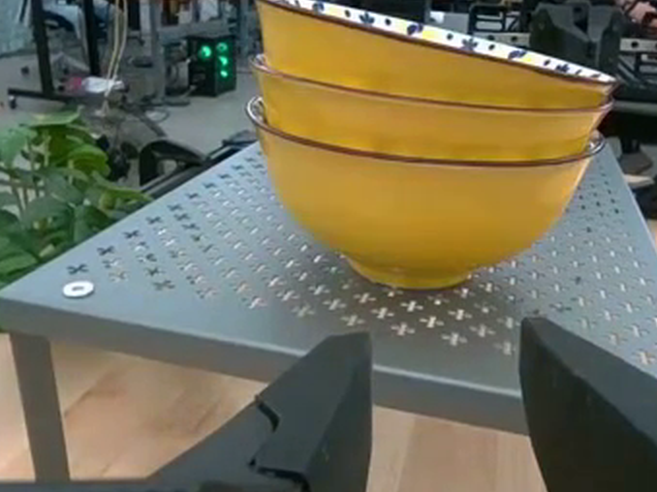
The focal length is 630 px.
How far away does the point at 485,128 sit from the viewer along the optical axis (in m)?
0.16

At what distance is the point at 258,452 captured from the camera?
0.06m

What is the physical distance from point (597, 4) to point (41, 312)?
506 millimetres

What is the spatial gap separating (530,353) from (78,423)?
32.3 centimetres

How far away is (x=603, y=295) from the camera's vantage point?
218mm

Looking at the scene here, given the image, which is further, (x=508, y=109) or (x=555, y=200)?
(x=555, y=200)

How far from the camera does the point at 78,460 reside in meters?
0.33

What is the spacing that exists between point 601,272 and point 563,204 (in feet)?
0.20

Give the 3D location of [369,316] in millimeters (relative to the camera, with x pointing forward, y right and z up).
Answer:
(196, 13, -22)

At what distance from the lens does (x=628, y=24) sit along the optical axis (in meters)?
0.53

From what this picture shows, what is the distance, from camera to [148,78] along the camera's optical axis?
15.248 feet

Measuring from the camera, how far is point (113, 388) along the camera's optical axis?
1.280 feet

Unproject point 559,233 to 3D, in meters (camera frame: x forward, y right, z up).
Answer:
(0.268, 0.101, 0.006)

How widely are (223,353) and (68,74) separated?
528.2cm

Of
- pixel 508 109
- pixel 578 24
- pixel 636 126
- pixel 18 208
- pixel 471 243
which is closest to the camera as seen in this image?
pixel 508 109

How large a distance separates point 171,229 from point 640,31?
1.553 ft

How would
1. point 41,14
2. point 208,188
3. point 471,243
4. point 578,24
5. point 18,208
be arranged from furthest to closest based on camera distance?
point 41,14 > point 578,24 > point 18,208 > point 208,188 > point 471,243

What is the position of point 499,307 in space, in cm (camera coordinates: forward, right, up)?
(20.7, 5.7, -2.0)

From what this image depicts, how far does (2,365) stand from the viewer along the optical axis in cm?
40.9

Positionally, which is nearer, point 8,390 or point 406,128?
point 406,128

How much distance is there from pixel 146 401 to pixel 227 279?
0.20 meters

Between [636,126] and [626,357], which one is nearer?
[626,357]

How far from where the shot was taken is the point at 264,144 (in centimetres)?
19.4
